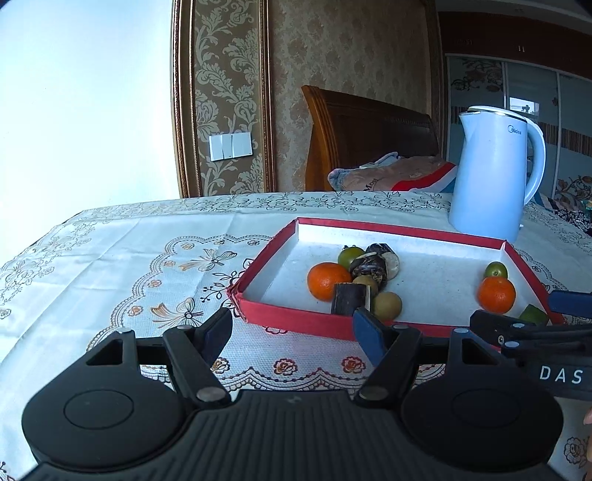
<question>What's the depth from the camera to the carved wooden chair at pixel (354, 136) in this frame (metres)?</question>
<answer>About 1.343 m</answer>
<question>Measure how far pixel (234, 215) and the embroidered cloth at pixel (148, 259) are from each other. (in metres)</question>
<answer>About 0.190 m</answer>
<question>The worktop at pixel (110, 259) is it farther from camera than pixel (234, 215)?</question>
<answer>No</answer>
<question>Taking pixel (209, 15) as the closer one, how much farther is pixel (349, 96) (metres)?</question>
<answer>About 0.659 m</answer>
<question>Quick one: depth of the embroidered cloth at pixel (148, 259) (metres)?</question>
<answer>About 0.360 m</answer>
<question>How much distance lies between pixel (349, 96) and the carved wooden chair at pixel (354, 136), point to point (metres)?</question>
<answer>About 0.249 m</answer>
